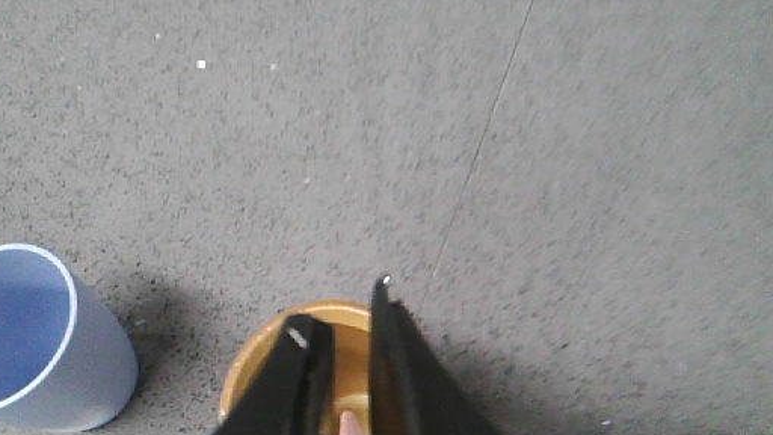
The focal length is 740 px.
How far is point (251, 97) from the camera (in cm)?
51.4
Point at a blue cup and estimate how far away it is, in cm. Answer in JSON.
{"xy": [15, 346], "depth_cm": 39.7}
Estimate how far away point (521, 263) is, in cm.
42.5
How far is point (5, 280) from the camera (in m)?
0.369
